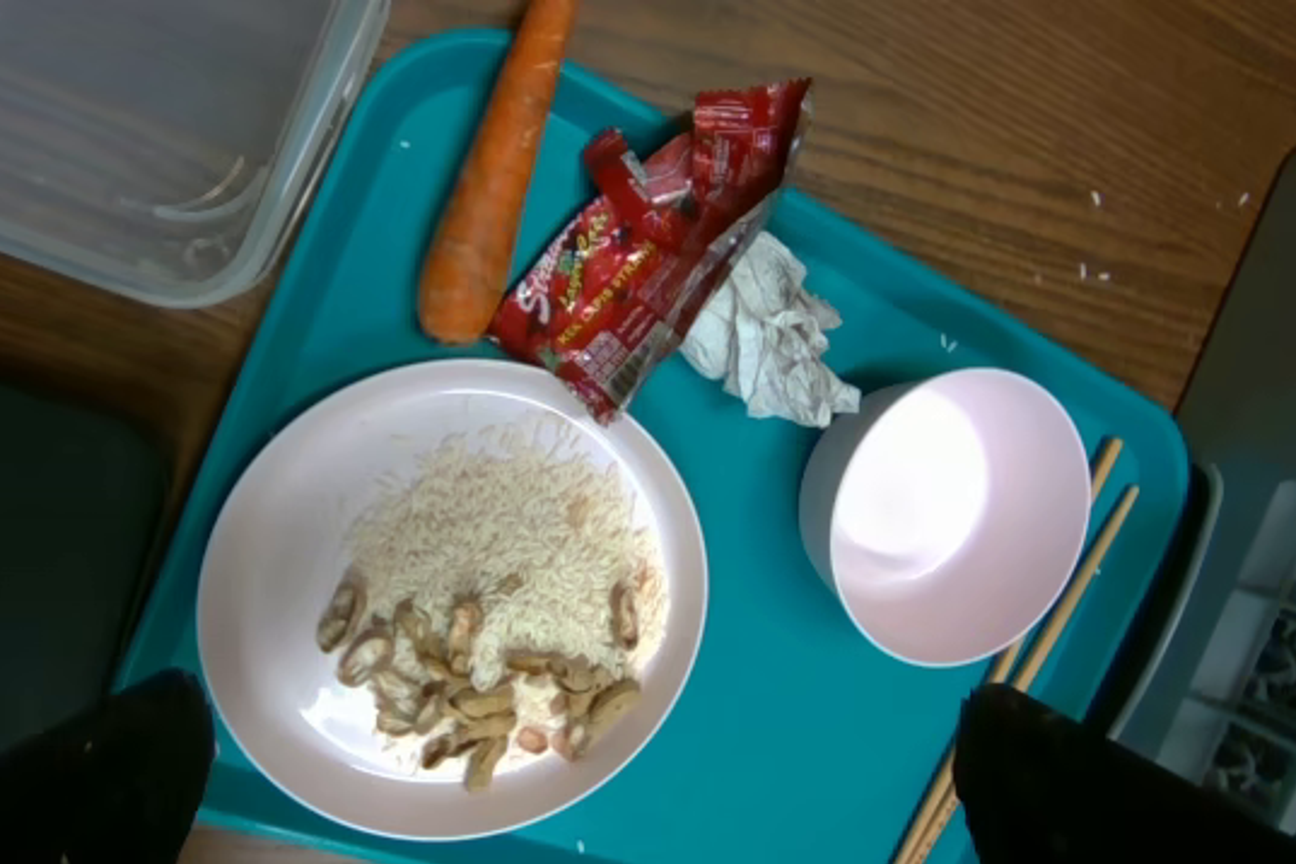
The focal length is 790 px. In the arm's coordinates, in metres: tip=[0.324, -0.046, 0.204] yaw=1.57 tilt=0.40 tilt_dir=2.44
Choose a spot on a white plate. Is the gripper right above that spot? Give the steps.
White plate: at (276, 558)
Going straight down, the gripper lands at: (437, 445)
Gap right in the picture ~ -0.057 m
Gap up in the picture ~ -0.040 m
Picture right, in the arm's axes = (cos(yaw), sin(yaw)) = (cos(1.57), sin(1.57)) = (0.001, 1.000)
Picture up, in the arm's axes = (-sin(yaw), cos(yaw)) = (-1.000, 0.001)
Move = gap right * picture right + gap up * picture up = -0.057 * (0.001, 1.000) + (-0.040) * (-1.000, 0.001) = (0.040, -0.057) m
Goal = tip + move = (0.324, -0.046) + (0.040, -0.057) = (0.364, -0.103) m
Length of the move = sqrt(0.040**2 + (-0.057)**2) = 0.070 m
Lined up (within 0.02 m)? 0.070 >= 0.02, so no
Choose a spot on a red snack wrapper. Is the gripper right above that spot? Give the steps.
Red snack wrapper: at (597, 314)
Going straight down, the gripper lands at: (437, 445)
Gap right in the picture ~ 0.057 m
Gap up in the picture ~ 0.048 m
Picture right, in the arm's axes = (cos(yaw), sin(yaw)) = (cos(1.57), sin(1.57)) = (0.001, 1.000)
Picture up, in the arm's axes = (-sin(yaw), cos(yaw)) = (-1.000, 0.001)
Move = gap right * picture right + gap up * picture up = 0.057 * (0.001, 1.000) + 0.048 * (-1.000, 0.001) = (-0.048, 0.057) m
Goal = tip + move = (0.324, -0.046) + (-0.048, 0.057) = (0.276, 0.011) m
Length of the move = sqrt((-0.048)**2 + 0.057**2) = 0.075 m
Lined up (within 0.02 m)? 0.075 >= 0.02, so no
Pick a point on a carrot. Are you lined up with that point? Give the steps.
Carrot: at (464, 266)
Going straight down, the gripper lands at: (437, 445)
Gap right in the picture ~ 0.008 m
Gap up in the picture ~ 0.063 m
Picture right, in the arm's axes = (cos(yaw), sin(yaw)) = (cos(1.57), sin(1.57)) = (0.001, 1.000)
Picture up, in the arm's axes = (-sin(yaw), cos(yaw)) = (-1.000, 0.001)
Move = gap right * picture right + gap up * picture up = 0.008 * (0.001, 1.000) + 0.063 * (-1.000, 0.001) = (-0.063, 0.008) m
Goal = tip + move = (0.324, -0.046) + (-0.063, 0.008) = (0.261, -0.038) m
Length of the move = sqrt((-0.063)**2 + 0.008**2) = 0.064 m
Lined up (within 0.02 m)? 0.064 >= 0.02, so no
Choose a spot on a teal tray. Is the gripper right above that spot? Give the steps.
Teal tray: at (746, 792)
Going straight down, the gripper lands at: (437, 445)
Gap right in the picture ~ 0.137 m
Gap up in the picture ~ -0.166 m
Picture right, in the arm's axes = (cos(yaw), sin(yaw)) = (cos(1.57), sin(1.57)) = (0.001, 1.000)
Picture up, in the arm's axes = (-sin(yaw), cos(yaw)) = (-1.000, 0.001)
Move = gap right * picture right + gap up * picture up = 0.137 * (0.001, 1.000) + (-0.166) * (-1.000, 0.001) = (0.166, 0.137) m
Goal = tip + move = (0.324, -0.046) + (0.166, 0.137) = (0.490, 0.091) m
Length of the move = sqrt(0.166**2 + 0.137**2) = 0.215 m
Lined up (within 0.02 m)? 0.215 >= 0.02, so no
